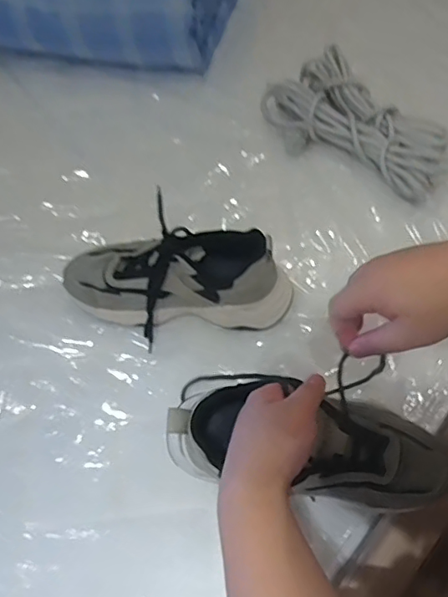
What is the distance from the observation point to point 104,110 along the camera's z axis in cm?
88.7

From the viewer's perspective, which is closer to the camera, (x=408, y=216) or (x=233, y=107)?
(x=408, y=216)

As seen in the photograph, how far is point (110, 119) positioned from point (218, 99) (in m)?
0.160

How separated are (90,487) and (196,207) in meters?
0.405

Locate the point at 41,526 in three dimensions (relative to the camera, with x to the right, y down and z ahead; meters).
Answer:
(-0.198, 0.253, 0.589)

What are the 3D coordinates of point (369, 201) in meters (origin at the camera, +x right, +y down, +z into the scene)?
(0.204, -0.127, 0.762)

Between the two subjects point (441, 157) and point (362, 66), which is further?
point (362, 66)

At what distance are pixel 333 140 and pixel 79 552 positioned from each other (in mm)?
625

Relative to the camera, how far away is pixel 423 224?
0.730 meters

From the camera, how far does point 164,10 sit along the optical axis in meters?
0.832

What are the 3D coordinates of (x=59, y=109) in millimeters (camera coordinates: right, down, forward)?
(-230, -262, 903)

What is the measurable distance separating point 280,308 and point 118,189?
0.300 meters

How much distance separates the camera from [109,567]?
554mm

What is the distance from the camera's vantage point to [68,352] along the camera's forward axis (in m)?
0.682

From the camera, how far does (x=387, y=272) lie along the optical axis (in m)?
0.388

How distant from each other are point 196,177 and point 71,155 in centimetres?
17.7

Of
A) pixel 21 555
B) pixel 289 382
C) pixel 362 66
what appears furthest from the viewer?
pixel 362 66

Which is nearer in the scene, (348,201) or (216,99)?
(348,201)

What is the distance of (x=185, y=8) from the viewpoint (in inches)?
32.98

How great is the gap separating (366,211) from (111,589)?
569mm

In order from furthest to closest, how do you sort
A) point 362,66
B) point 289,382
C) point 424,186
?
point 362,66, point 424,186, point 289,382

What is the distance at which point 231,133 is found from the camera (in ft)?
2.789

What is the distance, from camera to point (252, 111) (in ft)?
2.815
